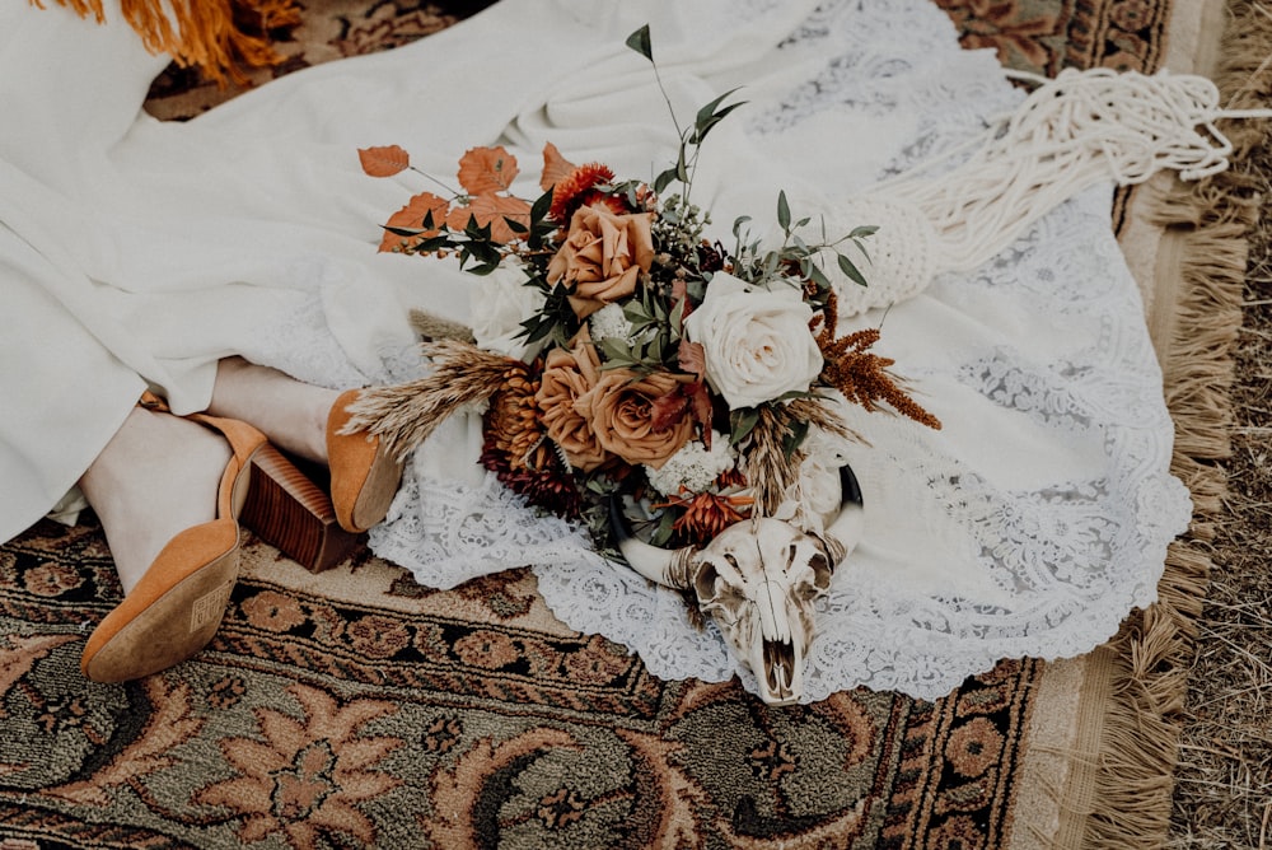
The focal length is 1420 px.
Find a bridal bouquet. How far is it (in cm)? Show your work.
Pixel: (639, 344)
Opposite edges: (384, 232), (939, 425)
Apparent size = sqrt((939 - 384)**2 + (425 - 232)**2) = 588 px
Real size ~ 37.8 cm
Depth = focal length * real size / apparent size = 1420 * 37.8 / 588 = 91.3 cm
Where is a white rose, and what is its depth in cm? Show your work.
Pixel: (754, 341)
Opposite edges: (706, 295), (807, 388)
Apparent size = sqrt((807 - 706)**2 + (388 - 295)**2) = 137 px
Real size ~ 8.1 cm
Depth = focal length * real size / apparent size = 1420 * 8.1 / 137 = 84.0 cm
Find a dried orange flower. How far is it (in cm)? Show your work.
Pixel: (864, 370)
Opposite edges: (814, 321), (939, 429)
Apparent size = sqrt((939 - 814)**2 + (429 - 321)**2) = 165 px
Real size ~ 10.2 cm
Depth = focal length * real size / apparent size = 1420 * 10.2 / 165 = 87.8 cm
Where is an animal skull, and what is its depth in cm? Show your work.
Pixel: (757, 584)
Opposite edges: (627, 561), (826, 592)
Apparent size = sqrt((826 - 627)**2 + (592 - 561)**2) = 201 px
Real size ~ 13.2 cm
Depth = focal length * real size / apparent size = 1420 * 13.2 / 201 = 93.3 cm
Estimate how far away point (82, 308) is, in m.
1.038
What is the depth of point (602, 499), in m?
1.006
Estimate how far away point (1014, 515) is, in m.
1.028
